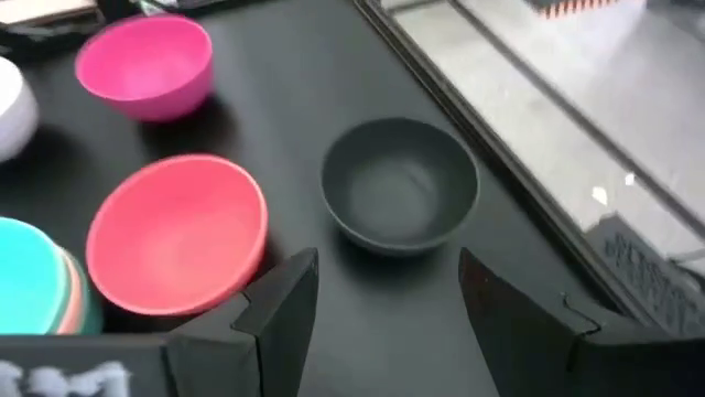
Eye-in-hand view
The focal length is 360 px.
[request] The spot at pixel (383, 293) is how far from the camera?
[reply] 34.4cm
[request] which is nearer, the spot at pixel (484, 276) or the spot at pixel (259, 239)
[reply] the spot at pixel (484, 276)
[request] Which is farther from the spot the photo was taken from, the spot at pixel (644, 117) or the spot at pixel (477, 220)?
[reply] the spot at pixel (644, 117)
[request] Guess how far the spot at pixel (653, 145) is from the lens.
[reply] 154.4cm
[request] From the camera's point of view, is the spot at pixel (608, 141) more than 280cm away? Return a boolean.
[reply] false
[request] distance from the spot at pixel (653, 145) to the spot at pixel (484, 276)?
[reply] 195.6cm
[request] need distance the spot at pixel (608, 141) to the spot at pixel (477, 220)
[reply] 154.3cm
